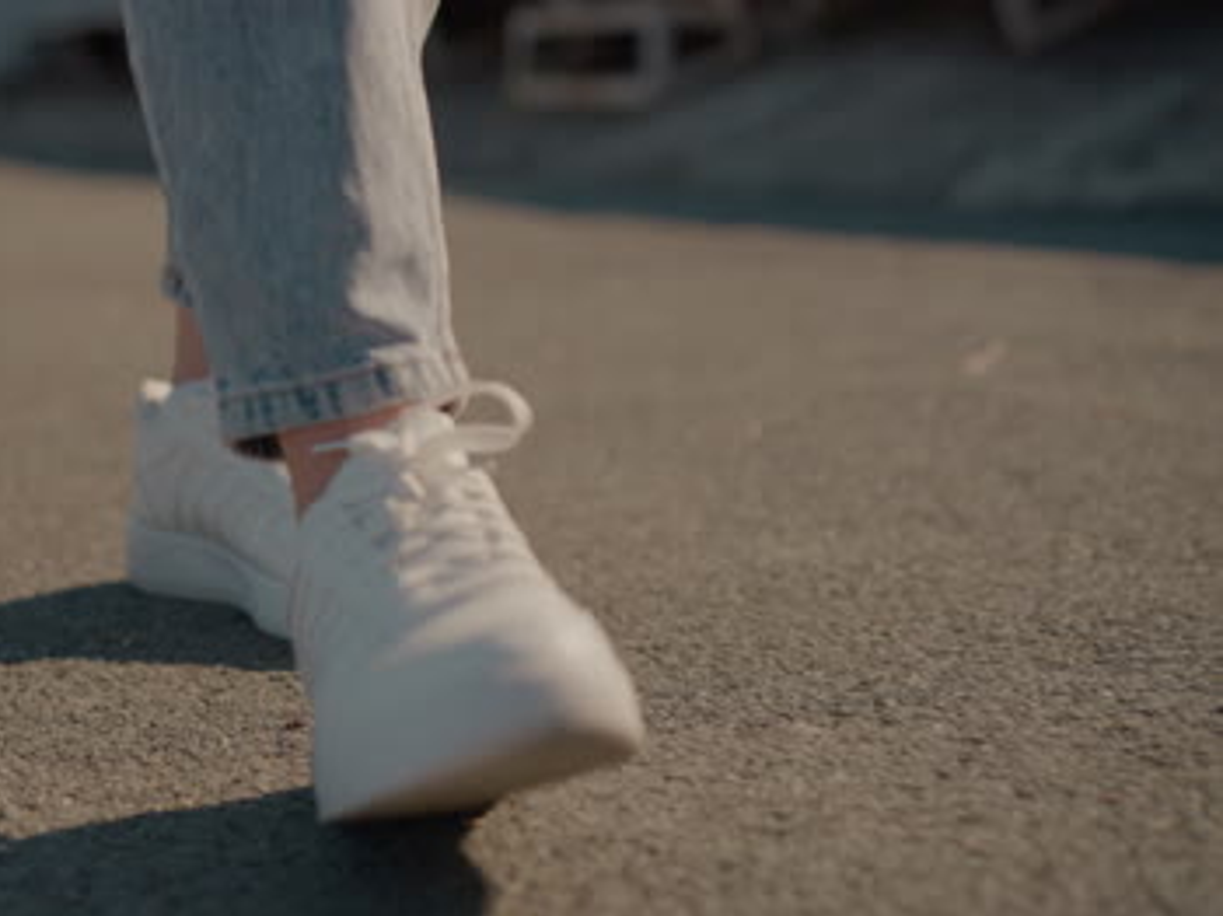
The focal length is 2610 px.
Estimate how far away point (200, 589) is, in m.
1.448
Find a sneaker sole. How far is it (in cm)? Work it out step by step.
Location: (473, 739)
Edges: (316, 774), (637, 704)
Size in pixels = sqrt((637 - 316)^2 + (774 - 704)^2) = 329 px
Real size: about 12.4 cm
Depth = focal length * real size / size in pixels = 2610 * 12.4 / 329 = 98.4 cm
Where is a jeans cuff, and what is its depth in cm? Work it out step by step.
Location: (344, 393)
Edges: (221, 417), (466, 368)
Size in pixels = sqrt((466 - 221)^2 + (417 - 368)^2) = 250 px
Real size: about 10.3 cm
Depth = focal length * real size / size in pixels = 2610 * 10.3 / 250 = 107.5 cm
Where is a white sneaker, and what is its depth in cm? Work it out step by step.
Location: (442, 634)
Edges: (386, 428), (490, 798)
Size in pixels = sqrt((490 - 386)^2 + (798 - 428)^2) = 384 px
Real size: about 14.9 cm
Depth = focal length * real size / size in pixels = 2610 * 14.9 / 384 = 101.3 cm
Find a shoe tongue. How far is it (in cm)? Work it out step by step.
Location: (403, 431)
Edges: (354, 452), (449, 417)
Size in pixels = sqrt((449 - 354)^2 + (452 - 417)^2) = 101 px
Real size: about 4.2 cm
Depth = focal length * real size / size in pixels = 2610 * 4.2 / 101 = 108.5 cm
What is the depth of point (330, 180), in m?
1.082
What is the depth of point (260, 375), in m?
1.092
